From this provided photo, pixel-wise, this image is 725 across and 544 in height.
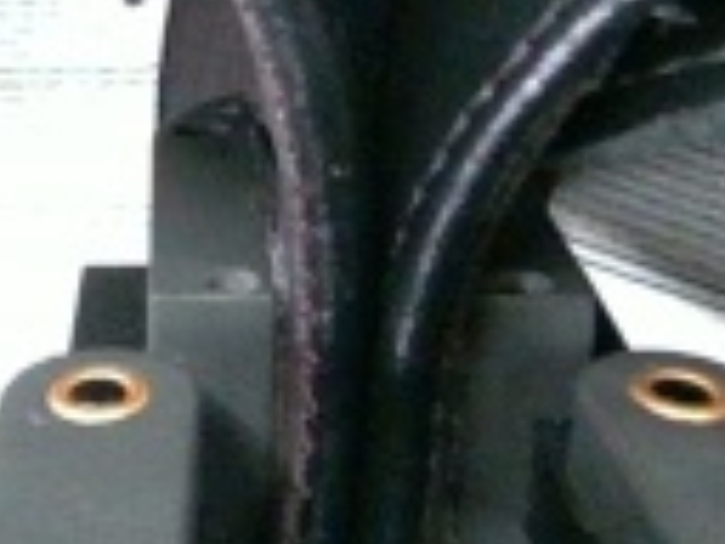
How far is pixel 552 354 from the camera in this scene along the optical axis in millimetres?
86

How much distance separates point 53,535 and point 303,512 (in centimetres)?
2.5

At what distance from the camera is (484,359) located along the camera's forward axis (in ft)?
0.282

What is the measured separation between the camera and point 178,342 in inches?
3.19

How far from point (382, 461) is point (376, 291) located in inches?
0.46

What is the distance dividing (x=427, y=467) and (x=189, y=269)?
0.021 metres

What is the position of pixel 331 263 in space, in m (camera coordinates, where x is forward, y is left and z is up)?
(0.080, 0.002, 0.001)

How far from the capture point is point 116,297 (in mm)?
93

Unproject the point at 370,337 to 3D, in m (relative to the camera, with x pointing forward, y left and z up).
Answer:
(0.083, 0.000, -0.004)

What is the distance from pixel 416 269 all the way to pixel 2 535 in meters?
0.031

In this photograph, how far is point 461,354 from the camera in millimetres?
85

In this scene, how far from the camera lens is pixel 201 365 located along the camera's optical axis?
8.2 cm

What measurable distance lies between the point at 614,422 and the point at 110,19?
128 mm

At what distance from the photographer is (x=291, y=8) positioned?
7.6 centimetres

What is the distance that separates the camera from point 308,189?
79mm

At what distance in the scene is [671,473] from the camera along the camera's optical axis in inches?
2.81

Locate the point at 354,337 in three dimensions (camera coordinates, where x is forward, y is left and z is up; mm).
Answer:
(82, 1, -4)
